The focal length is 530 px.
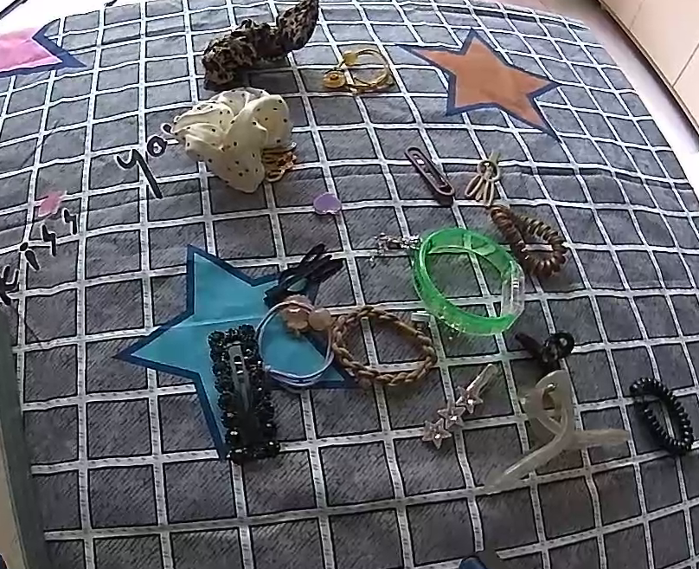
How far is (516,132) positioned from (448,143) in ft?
0.23

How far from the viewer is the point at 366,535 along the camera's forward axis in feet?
0.86

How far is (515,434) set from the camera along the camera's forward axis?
0.30 meters

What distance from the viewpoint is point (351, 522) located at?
0.27 m

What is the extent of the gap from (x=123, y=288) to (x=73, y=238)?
58mm

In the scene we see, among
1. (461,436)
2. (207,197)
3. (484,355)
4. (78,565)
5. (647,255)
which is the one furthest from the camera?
(647,255)

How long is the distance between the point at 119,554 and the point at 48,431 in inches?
3.33

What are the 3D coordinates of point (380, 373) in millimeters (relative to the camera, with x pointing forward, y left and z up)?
(302, -18, -50)

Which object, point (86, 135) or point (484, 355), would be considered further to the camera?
point (86, 135)

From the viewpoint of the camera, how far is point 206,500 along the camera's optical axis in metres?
0.26

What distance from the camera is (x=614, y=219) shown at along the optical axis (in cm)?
40.8

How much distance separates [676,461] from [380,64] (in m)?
0.39

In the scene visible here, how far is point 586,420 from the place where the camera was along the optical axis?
1.039ft

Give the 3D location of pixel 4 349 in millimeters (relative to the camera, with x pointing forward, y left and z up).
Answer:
(269, 203, -32)

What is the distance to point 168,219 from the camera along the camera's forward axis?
344 millimetres

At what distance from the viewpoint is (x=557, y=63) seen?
510mm

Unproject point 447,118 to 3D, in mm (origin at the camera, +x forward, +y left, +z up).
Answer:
(427, -85, 139)

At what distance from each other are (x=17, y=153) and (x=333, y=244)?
0.863ft

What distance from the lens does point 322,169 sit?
1.248 feet

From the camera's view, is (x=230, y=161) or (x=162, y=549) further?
(x=230, y=161)

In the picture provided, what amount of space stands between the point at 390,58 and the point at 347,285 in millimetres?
248

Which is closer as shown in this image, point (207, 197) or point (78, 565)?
point (78, 565)

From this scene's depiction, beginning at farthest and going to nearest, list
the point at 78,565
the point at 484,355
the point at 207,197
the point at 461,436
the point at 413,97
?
the point at 413,97, the point at 207,197, the point at 484,355, the point at 461,436, the point at 78,565
